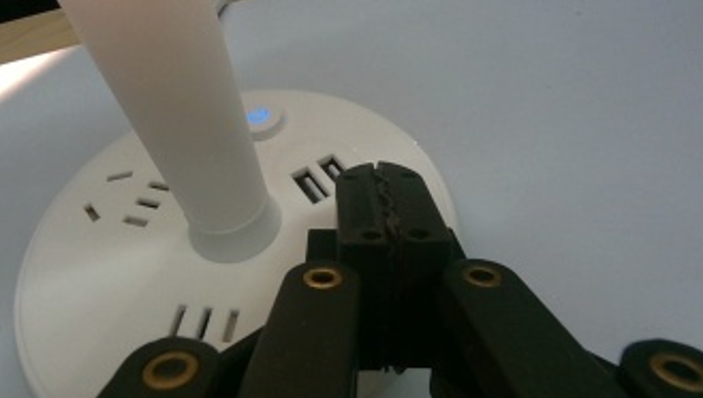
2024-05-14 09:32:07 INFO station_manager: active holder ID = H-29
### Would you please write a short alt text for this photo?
A black robotic gripper reaches over a round white base with a column rising from it.

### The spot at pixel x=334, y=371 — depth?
5.6 centimeters

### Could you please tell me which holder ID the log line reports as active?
The active holder ID is H-29.

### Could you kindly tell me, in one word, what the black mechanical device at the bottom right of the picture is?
Gripper

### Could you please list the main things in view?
Black gripper, round white base with sockets, white column, blue-lit button, pale surface

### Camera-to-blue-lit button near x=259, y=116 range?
14.7 centimeters

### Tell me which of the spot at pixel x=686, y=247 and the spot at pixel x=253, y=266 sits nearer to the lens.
the spot at pixel x=253, y=266

